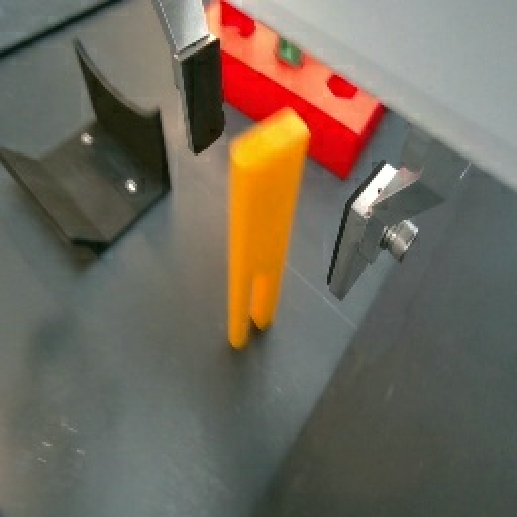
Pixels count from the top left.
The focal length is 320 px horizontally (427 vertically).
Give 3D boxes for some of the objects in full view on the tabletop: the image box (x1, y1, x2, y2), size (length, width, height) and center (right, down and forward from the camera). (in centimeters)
- orange plastic block: [228, 109, 311, 349]; [21.5, 3.4, 15.1]; [1.1, -7.2, 25.7] cm

